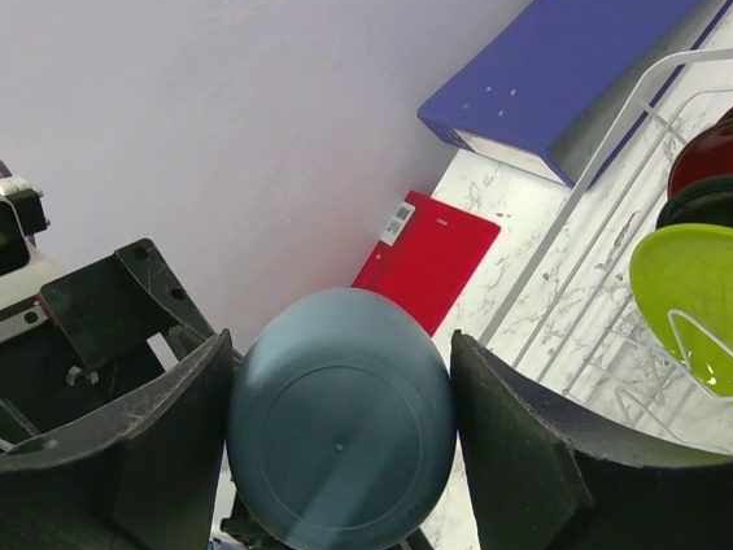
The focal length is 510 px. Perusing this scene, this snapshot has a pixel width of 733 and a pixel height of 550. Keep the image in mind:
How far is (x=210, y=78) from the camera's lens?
0.666 m

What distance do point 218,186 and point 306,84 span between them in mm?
190

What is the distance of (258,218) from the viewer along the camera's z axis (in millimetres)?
748

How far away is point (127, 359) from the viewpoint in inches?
10.28

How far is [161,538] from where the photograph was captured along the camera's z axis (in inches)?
3.37

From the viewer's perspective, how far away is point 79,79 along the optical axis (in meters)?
0.613

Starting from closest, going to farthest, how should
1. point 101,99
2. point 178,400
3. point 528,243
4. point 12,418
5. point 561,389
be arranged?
point 178,400 → point 12,418 → point 561,389 → point 528,243 → point 101,99

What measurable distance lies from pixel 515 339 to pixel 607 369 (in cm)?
10.7

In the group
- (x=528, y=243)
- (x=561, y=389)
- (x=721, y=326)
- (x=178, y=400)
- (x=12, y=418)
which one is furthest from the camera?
(x=528, y=243)

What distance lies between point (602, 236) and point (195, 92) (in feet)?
1.732

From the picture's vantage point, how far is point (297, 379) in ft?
0.382

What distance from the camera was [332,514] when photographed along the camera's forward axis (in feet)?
0.394

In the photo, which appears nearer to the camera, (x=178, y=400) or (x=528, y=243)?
(x=178, y=400)

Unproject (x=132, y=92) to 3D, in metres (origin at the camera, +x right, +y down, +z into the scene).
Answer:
(-0.300, -0.235, 0.639)

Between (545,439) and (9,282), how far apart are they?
0.271 m

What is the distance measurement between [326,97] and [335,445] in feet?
2.232

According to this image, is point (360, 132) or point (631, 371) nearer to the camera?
point (631, 371)

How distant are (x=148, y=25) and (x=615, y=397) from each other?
661 mm

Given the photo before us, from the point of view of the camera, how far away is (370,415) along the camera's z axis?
0.383 feet

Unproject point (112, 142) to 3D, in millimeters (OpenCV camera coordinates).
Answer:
(-332, -174, 647)

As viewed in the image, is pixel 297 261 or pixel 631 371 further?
pixel 297 261

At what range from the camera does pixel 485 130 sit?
58.9 centimetres

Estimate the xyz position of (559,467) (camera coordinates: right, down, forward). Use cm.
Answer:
(2.8, 2.7, 7.3)
